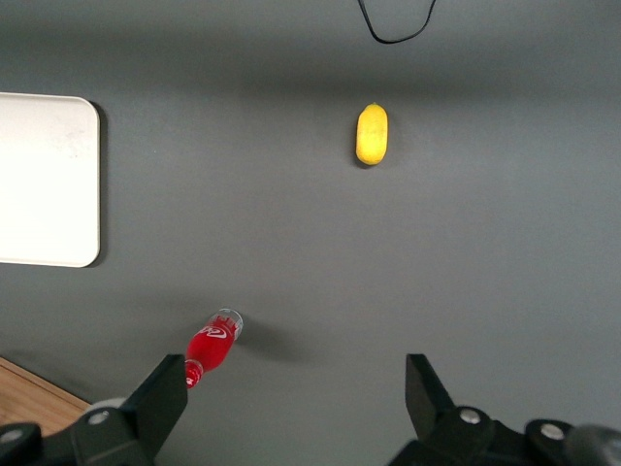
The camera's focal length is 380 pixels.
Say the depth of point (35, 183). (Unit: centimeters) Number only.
59.6

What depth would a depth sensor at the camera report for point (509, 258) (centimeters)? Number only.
61.1

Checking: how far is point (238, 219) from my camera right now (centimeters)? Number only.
60.5

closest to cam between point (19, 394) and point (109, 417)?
point (109, 417)

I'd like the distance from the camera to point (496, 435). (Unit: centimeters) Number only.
9.3

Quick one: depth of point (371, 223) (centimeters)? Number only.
60.5

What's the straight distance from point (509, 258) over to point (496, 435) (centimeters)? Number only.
58.6

